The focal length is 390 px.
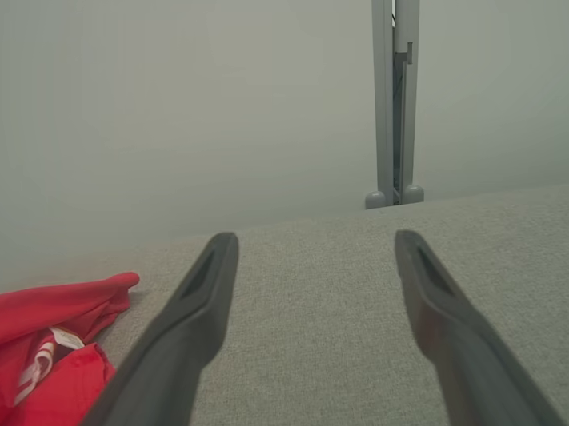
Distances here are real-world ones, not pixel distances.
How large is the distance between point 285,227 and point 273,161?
0.901ft

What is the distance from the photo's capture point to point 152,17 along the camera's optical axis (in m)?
0.605

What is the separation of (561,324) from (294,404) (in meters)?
0.194

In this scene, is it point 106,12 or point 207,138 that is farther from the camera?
point 207,138

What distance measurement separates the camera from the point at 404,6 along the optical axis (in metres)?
0.591

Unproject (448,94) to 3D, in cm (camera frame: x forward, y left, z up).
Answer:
(65.5, -28.3, 20.5)

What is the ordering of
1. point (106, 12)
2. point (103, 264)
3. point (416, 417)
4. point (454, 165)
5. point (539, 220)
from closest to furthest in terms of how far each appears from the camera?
point (416, 417) → point (539, 220) → point (103, 264) → point (106, 12) → point (454, 165)

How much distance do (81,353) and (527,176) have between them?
2.553 feet

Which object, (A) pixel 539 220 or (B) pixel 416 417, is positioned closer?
(B) pixel 416 417

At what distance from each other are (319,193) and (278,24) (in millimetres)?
302

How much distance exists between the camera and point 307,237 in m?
0.431

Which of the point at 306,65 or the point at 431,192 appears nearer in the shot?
the point at 306,65

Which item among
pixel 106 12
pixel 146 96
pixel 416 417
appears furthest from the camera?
pixel 146 96

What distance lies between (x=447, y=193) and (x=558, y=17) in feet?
1.139

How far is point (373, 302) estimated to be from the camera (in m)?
0.312

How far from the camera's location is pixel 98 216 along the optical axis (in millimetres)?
790

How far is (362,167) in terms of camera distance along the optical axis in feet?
2.374

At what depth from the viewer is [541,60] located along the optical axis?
0.613m

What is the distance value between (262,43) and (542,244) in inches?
19.18

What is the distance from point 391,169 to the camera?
2.401ft

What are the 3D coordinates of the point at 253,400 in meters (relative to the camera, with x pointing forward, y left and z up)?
(0.257, 0.020, -0.123)

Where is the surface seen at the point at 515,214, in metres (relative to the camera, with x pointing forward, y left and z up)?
(0.397, -0.247, -0.002)

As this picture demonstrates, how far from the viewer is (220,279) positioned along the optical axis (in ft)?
0.295
